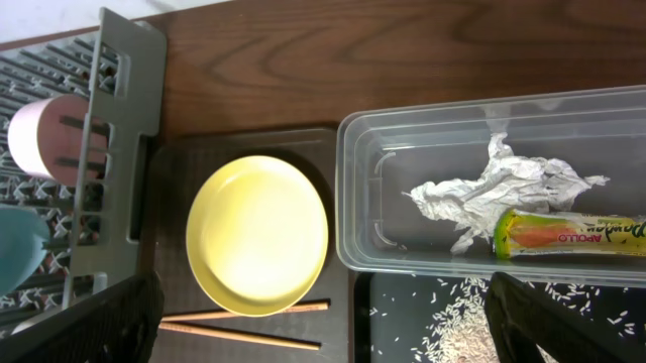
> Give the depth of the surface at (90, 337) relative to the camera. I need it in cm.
6.7 cm
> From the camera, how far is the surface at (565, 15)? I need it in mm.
335 mm
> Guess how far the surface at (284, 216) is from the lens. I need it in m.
0.395 m
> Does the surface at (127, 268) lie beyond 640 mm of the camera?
no
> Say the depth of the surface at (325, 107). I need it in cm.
40.2 cm
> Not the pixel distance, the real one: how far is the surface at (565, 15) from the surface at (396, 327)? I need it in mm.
367 mm
